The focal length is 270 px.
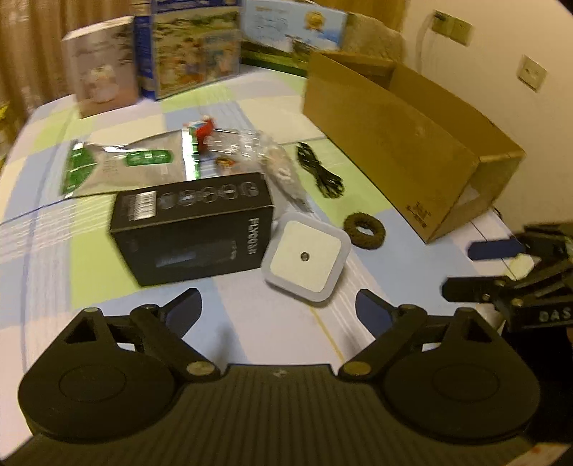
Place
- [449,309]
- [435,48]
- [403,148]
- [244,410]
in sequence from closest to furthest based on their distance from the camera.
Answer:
[244,410], [449,309], [403,148], [435,48]

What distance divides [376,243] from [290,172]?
0.405 feet

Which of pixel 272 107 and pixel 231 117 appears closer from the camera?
pixel 231 117

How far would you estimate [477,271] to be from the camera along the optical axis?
0.278 metres

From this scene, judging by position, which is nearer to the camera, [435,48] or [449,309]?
[449,309]

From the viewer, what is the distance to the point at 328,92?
1.249 feet

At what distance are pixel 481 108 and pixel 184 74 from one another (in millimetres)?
901

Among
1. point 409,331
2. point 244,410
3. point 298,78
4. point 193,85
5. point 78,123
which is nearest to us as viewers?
point 244,410

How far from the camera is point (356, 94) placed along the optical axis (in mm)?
324

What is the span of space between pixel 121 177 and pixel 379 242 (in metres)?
0.311

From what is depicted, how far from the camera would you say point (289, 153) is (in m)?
0.384

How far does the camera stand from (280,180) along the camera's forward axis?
0.976 ft

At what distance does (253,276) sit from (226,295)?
0.031m

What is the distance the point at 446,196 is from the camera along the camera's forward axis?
0.812 feet

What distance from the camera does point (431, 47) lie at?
2.317 ft

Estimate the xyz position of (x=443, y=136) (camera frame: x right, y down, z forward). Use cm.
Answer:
(16.9, -9.2, 22.6)

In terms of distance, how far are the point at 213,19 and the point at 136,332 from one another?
0.575 m

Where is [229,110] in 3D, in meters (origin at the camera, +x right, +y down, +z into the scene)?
(-0.091, -0.214, 0.453)

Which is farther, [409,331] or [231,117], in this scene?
[231,117]

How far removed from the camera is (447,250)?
0.294 m

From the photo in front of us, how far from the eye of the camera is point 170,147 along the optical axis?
12.11 inches

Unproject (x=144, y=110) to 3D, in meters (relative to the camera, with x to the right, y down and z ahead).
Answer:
(-0.257, -0.221, 0.431)

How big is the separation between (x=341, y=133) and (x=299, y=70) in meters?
0.343
